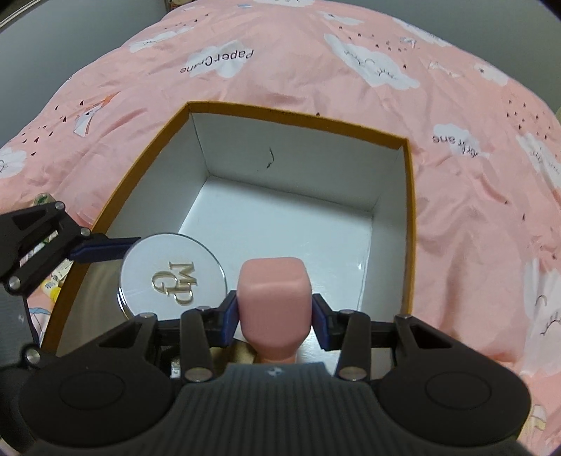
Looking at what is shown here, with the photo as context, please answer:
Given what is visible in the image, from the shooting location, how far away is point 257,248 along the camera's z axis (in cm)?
27.3

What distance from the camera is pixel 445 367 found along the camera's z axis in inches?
2.08

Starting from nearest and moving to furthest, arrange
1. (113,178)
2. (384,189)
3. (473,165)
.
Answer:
(384,189)
(113,178)
(473,165)

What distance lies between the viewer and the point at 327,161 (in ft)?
0.833

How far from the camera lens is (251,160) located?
278mm

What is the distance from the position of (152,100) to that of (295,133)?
33.6 cm

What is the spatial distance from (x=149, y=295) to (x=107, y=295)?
70mm

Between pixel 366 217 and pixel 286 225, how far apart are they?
9.3 cm

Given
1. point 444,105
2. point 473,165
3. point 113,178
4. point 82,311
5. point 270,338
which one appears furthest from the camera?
point 444,105

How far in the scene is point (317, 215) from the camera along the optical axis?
0.291 metres

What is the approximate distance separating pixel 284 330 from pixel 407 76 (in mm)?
633

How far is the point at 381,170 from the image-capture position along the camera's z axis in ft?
0.785

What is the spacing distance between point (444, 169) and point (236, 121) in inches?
13.07

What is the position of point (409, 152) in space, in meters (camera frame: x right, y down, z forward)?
(0.109, -0.070, 0.189)

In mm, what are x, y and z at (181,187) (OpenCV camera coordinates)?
(-101, -52, 264)

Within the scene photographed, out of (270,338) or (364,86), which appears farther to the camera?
(364,86)

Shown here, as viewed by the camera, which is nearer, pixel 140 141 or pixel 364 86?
pixel 140 141

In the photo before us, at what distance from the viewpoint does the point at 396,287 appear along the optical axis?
0.526 feet

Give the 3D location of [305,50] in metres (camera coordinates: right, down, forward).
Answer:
(0.057, -0.353, 0.405)

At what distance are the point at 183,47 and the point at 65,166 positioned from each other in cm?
37.9

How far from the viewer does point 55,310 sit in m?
0.125

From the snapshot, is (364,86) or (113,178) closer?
(113,178)

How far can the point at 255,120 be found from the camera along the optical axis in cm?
23.2
